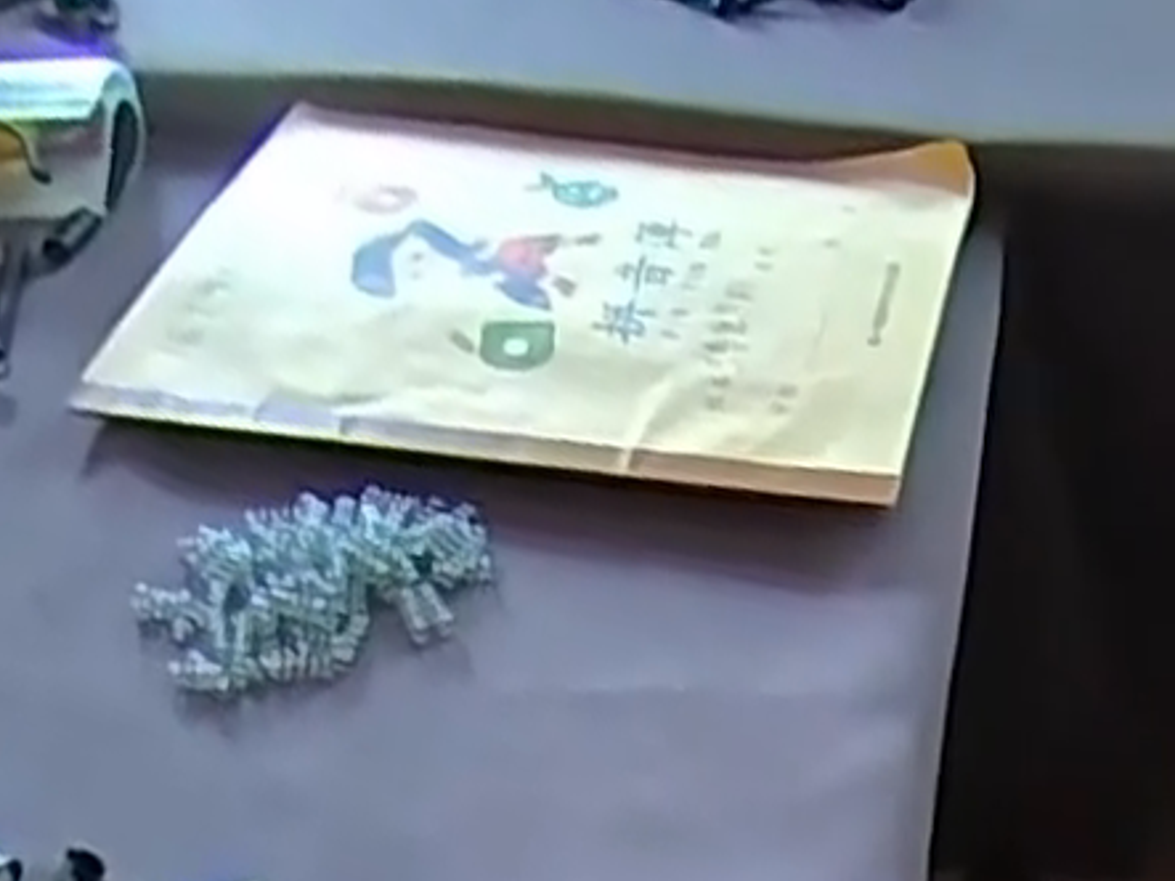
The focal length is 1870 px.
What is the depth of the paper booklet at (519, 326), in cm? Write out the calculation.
Endpoints: (171, 247), (941, 326)
Actual size ≈ 20.5 cm
Size in pixels = sqrt((941 - 171)^2 + (326 - 247)^2) = 774 px
Depth = focal length * actual size / size in pixels = 1870 * 20.5 / 774 = 49.5 cm
